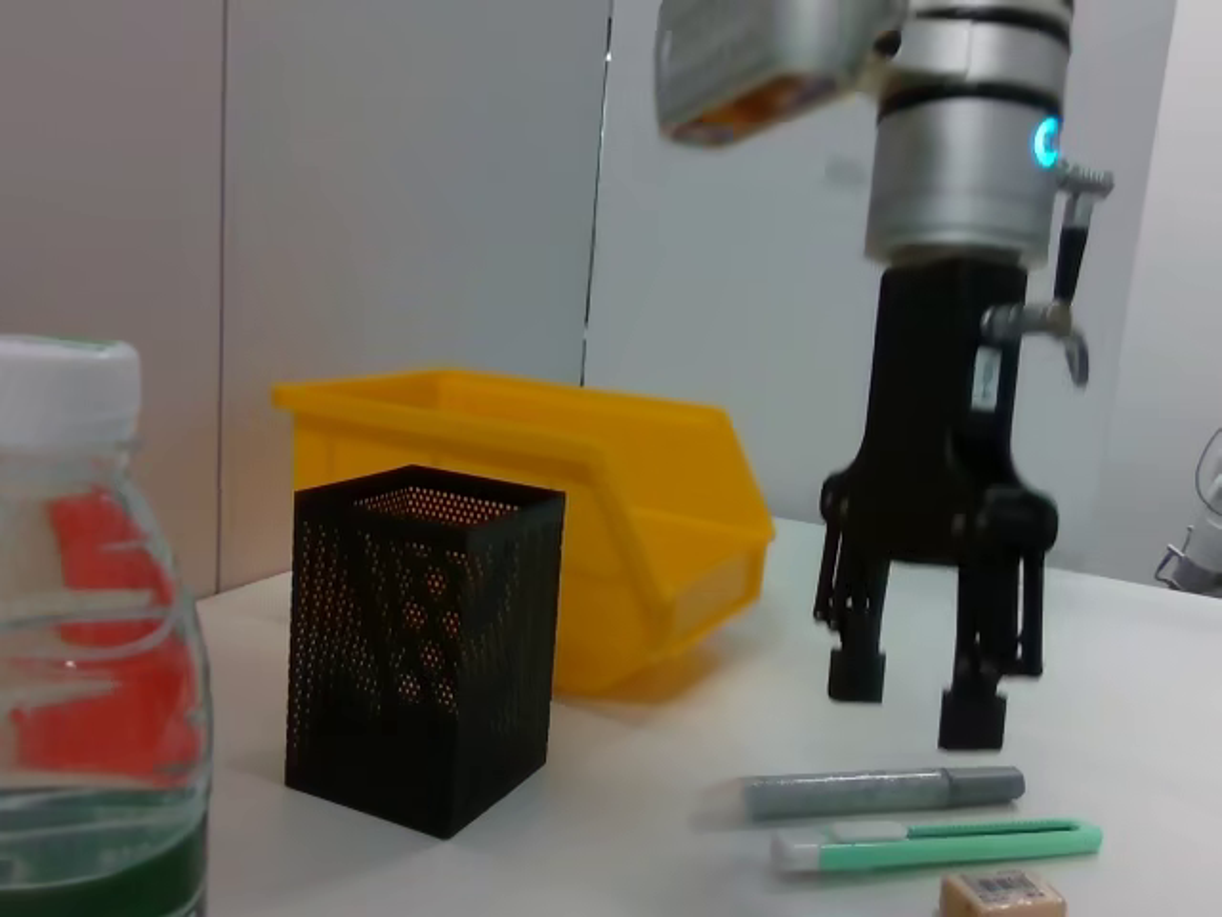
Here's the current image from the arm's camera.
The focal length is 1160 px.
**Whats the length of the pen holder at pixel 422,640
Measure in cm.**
Around 13.5 centimeters, longest side.

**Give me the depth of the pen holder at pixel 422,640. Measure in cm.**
38.8 centimeters from the camera.

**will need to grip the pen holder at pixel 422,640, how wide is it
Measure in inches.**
Something like 3.8 inches.

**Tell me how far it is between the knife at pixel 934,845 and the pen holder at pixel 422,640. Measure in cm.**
Roughly 18.7 centimeters.

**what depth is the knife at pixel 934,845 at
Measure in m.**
I'd estimate 0.399 meters.

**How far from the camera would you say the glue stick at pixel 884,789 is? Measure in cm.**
I'd say 43.6 centimeters.

